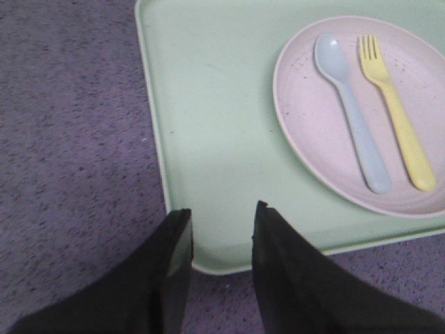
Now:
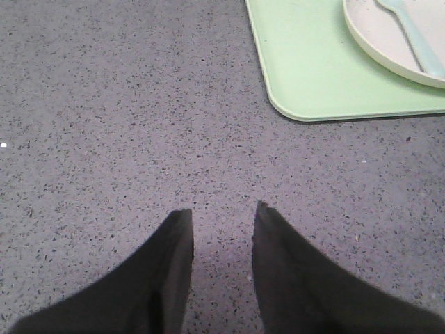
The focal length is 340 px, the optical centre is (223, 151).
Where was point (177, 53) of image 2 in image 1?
[42, 160]
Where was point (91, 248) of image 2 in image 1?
out of view
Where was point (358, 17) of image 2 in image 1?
[292, 90]
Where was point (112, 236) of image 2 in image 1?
out of view
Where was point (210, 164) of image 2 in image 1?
out of view
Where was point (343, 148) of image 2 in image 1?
hidden
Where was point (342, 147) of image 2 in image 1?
hidden
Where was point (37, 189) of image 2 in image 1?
out of view
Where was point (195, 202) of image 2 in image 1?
out of view
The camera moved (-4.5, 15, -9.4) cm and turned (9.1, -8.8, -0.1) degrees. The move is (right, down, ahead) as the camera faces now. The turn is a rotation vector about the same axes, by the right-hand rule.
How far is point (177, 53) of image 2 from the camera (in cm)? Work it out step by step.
In image 1: (42, 160)
Lens distortion: small
Without the rotation = (42, 160) rotated by (-9.1, 8.8, 0.1) degrees = (102, 212)
Parallax in y = 212 - 53 = 159 px
Pixels from centre = 212 - 151 = 61 px
Depth = (focal length × move down - pixels from centre × move ahead) / parallax = (340 × 15 - 61 × (-9.4)) / 159 = (5100 - (-573.4)) / 159 = 5673.4 / 159 = 35.7 cm
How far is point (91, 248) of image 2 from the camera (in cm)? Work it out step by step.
In image 1: out of view, so can't triangulate
Estimated depth ≈ 24.8 cm
